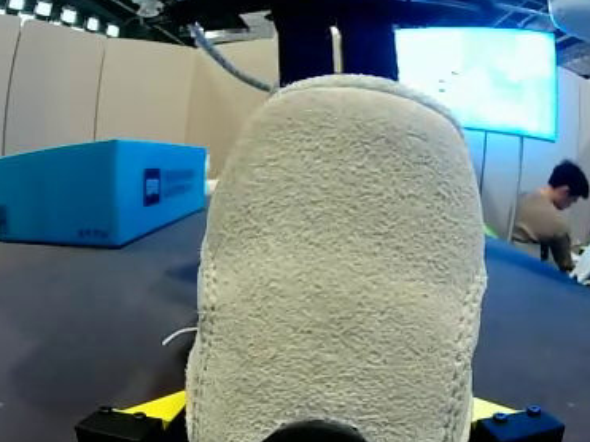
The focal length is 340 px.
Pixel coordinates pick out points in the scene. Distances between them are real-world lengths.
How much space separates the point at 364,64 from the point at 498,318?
0.239 meters

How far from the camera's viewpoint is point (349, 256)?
6.4 centimetres

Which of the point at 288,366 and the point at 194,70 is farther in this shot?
the point at 194,70

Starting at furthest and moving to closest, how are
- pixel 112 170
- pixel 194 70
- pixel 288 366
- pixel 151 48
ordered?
1. pixel 194 70
2. pixel 151 48
3. pixel 112 170
4. pixel 288 366

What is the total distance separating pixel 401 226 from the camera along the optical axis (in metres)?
0.064

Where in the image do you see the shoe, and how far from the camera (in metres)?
(342, 288), 0.062 metres

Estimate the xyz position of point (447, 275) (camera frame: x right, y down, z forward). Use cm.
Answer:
(3.1, 1.1, 6.3)

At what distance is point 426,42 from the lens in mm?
1741

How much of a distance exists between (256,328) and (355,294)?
2.0 centimetres

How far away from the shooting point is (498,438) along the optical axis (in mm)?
53

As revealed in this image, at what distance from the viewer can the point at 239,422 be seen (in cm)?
5.8

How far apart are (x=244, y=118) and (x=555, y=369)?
2.572m

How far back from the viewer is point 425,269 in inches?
2.46

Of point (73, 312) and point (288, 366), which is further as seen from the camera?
point (73, 312)

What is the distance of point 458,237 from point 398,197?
0.052 ft

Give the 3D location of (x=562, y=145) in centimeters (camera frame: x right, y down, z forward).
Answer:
(186.8, -62.0, 180.2)

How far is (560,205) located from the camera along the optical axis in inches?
56.36

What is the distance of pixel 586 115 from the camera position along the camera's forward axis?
173.1cm
